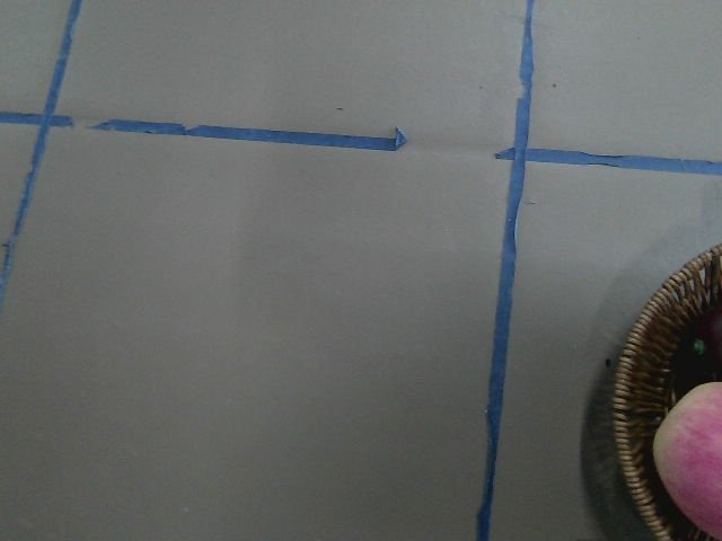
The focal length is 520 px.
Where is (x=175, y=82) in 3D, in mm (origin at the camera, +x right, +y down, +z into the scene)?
(-157, -157, 439)

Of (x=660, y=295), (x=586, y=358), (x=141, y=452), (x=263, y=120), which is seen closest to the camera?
(x=660, y=295)

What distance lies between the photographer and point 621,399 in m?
0.309

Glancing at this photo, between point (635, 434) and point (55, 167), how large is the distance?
1.563 ft

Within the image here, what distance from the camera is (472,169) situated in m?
0.393

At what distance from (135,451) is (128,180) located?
21.3 cm

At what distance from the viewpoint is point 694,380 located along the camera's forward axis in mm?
327

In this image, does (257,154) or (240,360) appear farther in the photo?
(257,154)

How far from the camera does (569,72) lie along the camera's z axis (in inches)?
15.68

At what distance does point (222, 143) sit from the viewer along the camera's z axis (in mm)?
423

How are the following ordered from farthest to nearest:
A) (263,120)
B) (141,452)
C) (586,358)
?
(263,120), (141,452), (586,358)

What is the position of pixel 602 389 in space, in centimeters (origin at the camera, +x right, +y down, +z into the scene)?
(16.2, 8.1, 35.1)

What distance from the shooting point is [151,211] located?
419 mm

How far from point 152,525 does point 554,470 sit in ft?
0.928

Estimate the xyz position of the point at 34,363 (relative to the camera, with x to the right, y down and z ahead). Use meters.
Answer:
(-0.256, 0.074, 0.406)

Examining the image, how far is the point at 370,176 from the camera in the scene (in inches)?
15.83

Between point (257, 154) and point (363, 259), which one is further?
point (257, 154)

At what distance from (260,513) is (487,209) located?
0.892 feet

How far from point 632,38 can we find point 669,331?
0.744ft

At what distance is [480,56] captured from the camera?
41.0 centimetres

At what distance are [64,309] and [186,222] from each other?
11.8 cm

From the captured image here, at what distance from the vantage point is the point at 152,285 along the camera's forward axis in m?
0.407

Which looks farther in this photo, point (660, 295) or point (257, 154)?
point (257, 154)
